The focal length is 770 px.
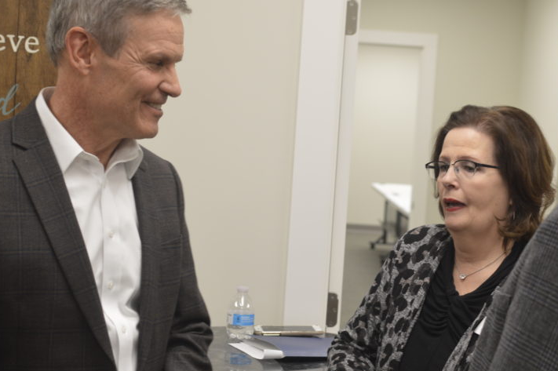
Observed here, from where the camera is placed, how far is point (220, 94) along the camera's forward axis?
2.78 metres

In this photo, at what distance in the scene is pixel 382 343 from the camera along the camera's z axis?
1.88m

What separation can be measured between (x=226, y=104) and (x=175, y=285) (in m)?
1.28

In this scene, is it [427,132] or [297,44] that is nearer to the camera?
[297,44]

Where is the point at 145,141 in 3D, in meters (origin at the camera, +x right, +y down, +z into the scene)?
(-0.48, -0.16, 2.77)

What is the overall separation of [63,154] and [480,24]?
23.1 ft

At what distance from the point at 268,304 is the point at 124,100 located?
4.94 feet

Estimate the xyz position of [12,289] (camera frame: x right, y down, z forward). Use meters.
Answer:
(-0.46, 0.18, 1.33)

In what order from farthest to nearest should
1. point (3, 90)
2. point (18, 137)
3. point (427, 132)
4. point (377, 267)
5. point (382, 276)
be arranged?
point (377, 267)
point (427, 132)
point (3, 90)
point (382, 276)
point (18, 137)

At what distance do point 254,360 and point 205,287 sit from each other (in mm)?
501

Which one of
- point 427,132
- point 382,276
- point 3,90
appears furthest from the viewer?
point 427,132

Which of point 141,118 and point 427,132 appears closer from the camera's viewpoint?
point 141,118

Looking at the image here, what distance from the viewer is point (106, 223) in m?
1.48

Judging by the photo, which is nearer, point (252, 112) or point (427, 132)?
point (252, 112)

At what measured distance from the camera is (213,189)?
280cm

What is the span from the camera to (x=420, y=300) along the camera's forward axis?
1.84 m

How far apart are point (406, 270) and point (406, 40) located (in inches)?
239

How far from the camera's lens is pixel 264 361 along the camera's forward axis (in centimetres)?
238

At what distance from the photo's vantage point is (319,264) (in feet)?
9.19

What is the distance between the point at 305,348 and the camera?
2.44 m

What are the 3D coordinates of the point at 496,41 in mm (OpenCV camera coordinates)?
(2219, -1474, 7833)

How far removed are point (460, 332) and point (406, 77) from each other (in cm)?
1121

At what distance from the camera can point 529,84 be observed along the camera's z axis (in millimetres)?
7582
